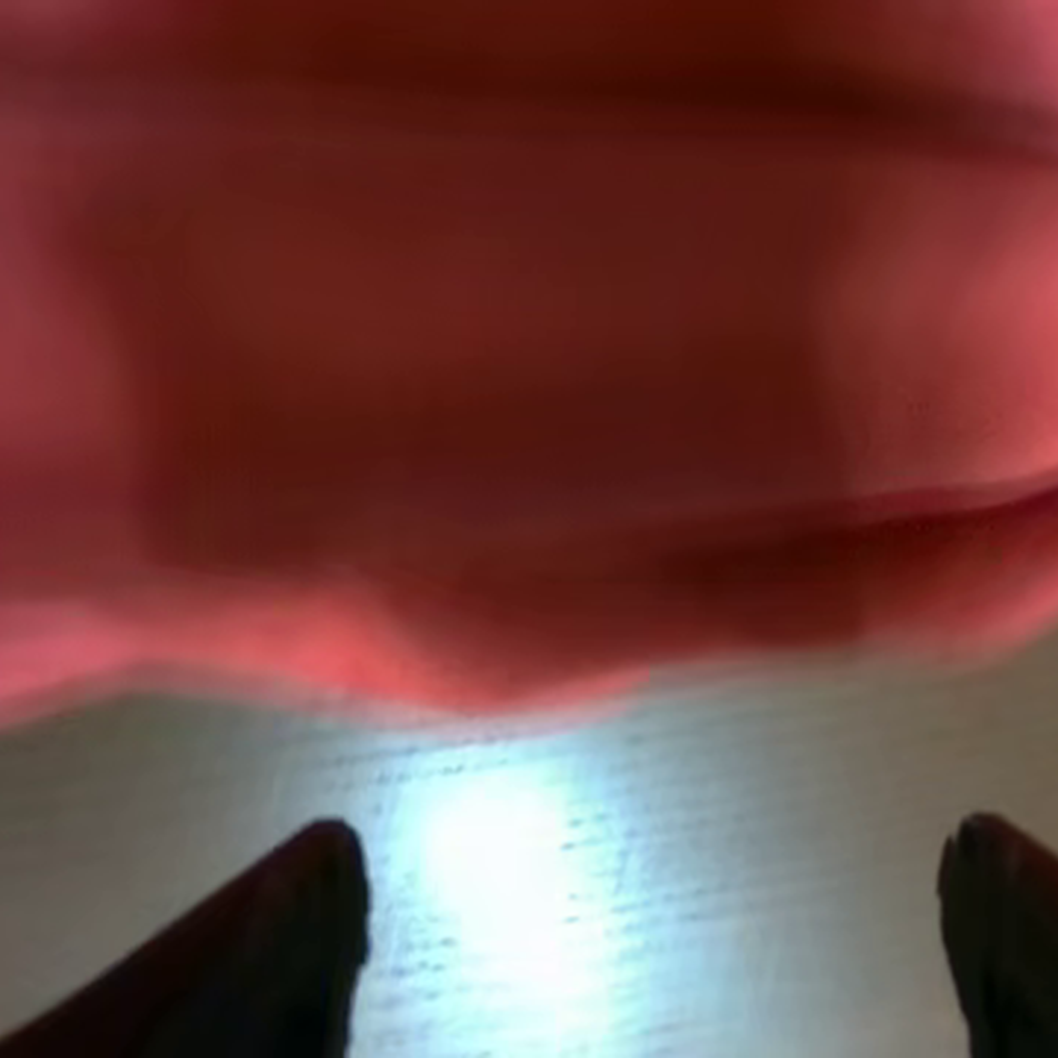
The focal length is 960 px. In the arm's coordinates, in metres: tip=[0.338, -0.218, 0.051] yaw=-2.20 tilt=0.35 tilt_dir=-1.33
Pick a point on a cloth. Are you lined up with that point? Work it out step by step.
Cloth: pixel (456, 354)
Going straight down, the gripper lands at: (570, 683)
Gap right in the image ≈ -0.015 m
Gap up in the image ≈ 0.050 m
Image right, in the arm's axes = (cos(yaw), sin(yaw)) = (cos(-2.20), sin(-2.20)) = (-0.589, -0.808)
Image up, in the arm's axes = (-sin(yaw), cos(yaw)) = (0.808, -0.589)
Move = gap right × image right + gap up × image up = -0.015 × (-0.589, -0.808) + 0.050 × (0.808, -0.589) = (0.049, -0.017) m
New position = tip + move = (0.338, -0.218) + (0.049, -0.017) = (0.387, -0.235) m
Distance to move = √(0.049² + (-0.017)²) = 0.052 m
Lined up (within 0.02 m)? 0.052 ≥ 0.02, so no
